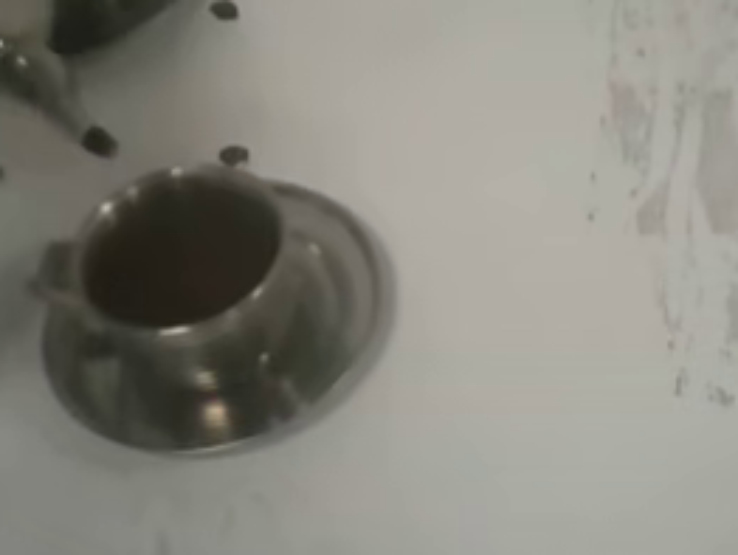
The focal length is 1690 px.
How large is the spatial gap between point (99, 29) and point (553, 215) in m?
0.171

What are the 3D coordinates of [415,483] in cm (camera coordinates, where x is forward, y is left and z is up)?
(43.1, -1.2, -5.2)

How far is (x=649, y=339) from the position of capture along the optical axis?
44.6 cm

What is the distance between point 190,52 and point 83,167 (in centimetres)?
5.6

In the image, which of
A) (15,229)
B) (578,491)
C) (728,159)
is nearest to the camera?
(578,491)

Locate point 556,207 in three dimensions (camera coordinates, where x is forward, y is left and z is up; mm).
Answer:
(483, -54, 20)

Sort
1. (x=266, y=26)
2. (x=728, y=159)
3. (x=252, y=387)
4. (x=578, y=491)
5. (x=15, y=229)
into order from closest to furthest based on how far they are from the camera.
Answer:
(x=578, y=491), (x=252, y=387), (x=728, y=159), (x=15, y=229), (x=266, y=26)

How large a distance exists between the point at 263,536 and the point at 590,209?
0.437 feet

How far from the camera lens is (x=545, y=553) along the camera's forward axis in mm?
410

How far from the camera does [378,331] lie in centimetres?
46.4

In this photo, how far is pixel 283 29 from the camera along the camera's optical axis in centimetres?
55.4

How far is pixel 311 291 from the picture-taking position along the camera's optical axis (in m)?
0.466

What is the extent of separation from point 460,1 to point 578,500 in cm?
19.5

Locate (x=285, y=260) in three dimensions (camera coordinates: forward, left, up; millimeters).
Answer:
(443, 22, 4)

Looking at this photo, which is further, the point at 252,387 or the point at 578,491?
the point at 252,387

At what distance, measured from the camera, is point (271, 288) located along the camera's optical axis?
438mm

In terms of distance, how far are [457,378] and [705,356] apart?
0.066m

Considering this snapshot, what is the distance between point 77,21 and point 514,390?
0.208 meters

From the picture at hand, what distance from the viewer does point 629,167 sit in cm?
48.7

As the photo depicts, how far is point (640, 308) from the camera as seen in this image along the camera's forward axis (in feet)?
1.488

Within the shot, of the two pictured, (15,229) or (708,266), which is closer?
(708,266)

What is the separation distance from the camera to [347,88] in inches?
20.88
